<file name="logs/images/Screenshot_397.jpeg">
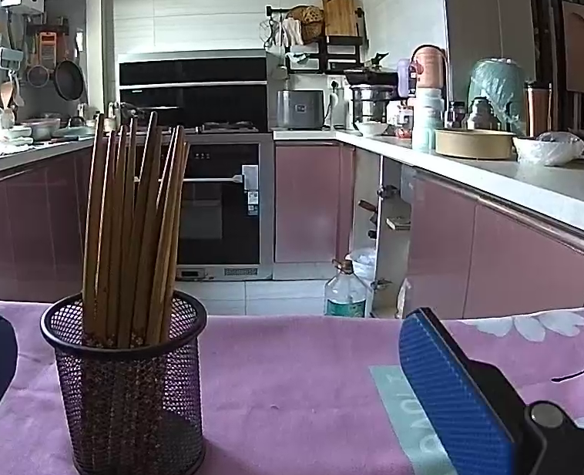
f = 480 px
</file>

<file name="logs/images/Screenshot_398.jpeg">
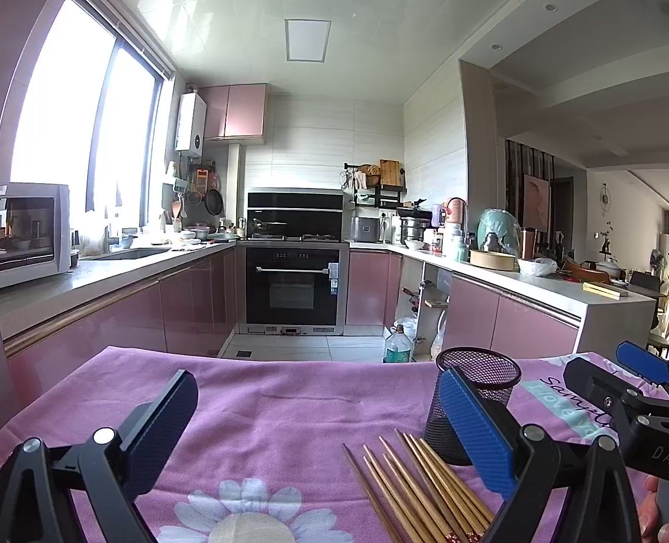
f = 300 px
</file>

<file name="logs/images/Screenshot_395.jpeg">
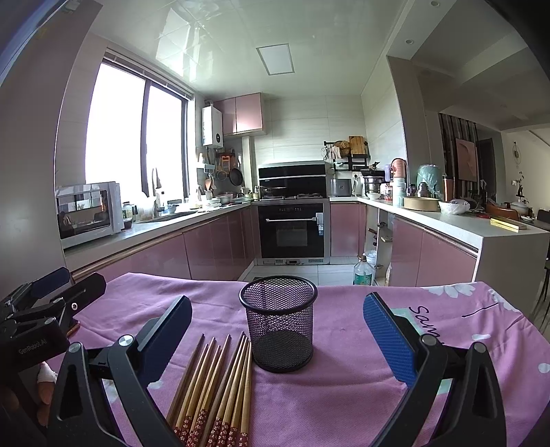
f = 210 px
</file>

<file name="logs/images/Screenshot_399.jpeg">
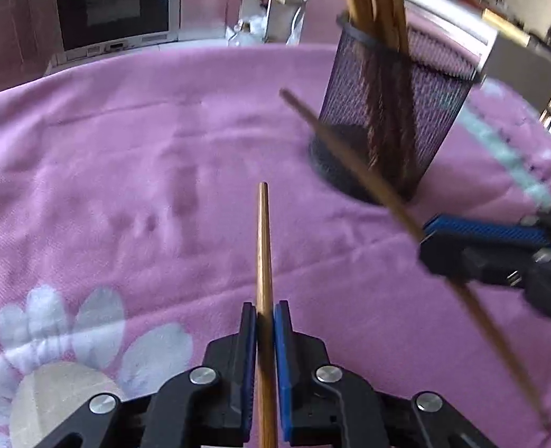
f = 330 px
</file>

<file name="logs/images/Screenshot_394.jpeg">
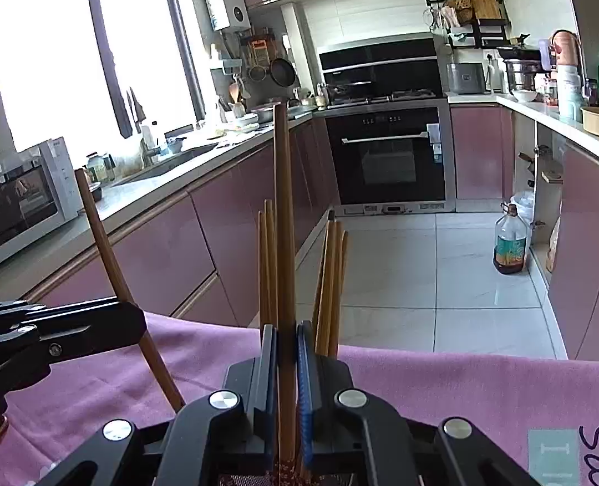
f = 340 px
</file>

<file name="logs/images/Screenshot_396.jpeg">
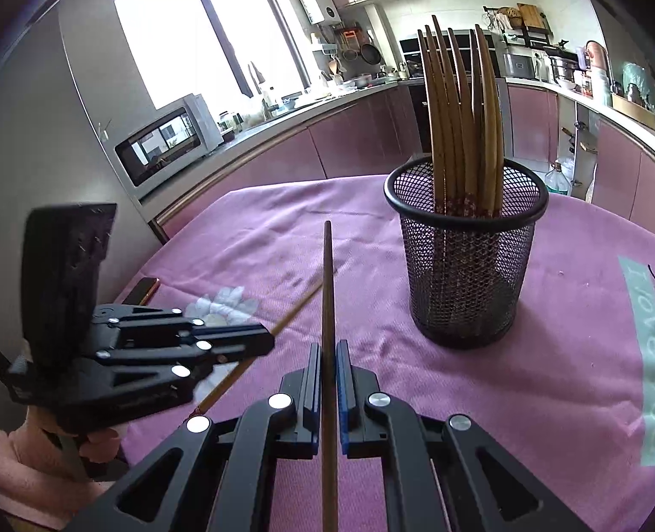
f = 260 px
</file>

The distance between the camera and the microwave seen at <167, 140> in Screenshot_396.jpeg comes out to 2 ft.
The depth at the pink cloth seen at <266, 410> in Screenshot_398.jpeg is 1 ft.
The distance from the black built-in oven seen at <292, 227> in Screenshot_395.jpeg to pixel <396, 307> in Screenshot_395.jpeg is 7 ft.
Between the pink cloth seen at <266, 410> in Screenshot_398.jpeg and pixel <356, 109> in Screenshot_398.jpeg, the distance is 10 ft.
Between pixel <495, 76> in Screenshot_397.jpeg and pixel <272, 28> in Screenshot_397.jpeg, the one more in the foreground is pixel <495, 76> in Screenshot_397.jpeg.
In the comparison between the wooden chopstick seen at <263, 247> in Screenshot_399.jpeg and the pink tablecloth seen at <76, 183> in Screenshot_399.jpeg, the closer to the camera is the wooden chopstick.
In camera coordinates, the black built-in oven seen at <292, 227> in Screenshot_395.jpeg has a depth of 8 ft.
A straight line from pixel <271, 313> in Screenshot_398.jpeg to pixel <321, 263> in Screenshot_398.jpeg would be 2 ft long.
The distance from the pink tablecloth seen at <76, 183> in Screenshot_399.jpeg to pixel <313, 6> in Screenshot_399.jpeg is 4 ft.
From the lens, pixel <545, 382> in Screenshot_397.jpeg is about 1 ft away.
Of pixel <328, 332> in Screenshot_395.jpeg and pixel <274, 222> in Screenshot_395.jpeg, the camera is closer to pixel <328, 332> in Screenshot_395.jpeg.
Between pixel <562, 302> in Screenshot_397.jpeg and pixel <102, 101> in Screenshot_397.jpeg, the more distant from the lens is pixel <102, 101> in Screenshot_397.jpeg.
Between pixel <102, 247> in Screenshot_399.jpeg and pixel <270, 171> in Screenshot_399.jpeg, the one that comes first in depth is pixel <102, 247> in Screenshot_399.jpeg.
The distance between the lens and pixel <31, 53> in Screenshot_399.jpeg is 4 ft.
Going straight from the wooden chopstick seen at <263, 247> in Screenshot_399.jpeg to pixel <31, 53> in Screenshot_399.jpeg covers 6 ft.
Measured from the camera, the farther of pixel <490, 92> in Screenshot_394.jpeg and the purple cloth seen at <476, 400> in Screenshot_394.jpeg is pixel <490, 92> in Screenshot_394.jpeg.
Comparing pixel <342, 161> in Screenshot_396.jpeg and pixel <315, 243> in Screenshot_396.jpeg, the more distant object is pixel <342, 161> in Screenshot_396.jpeg.
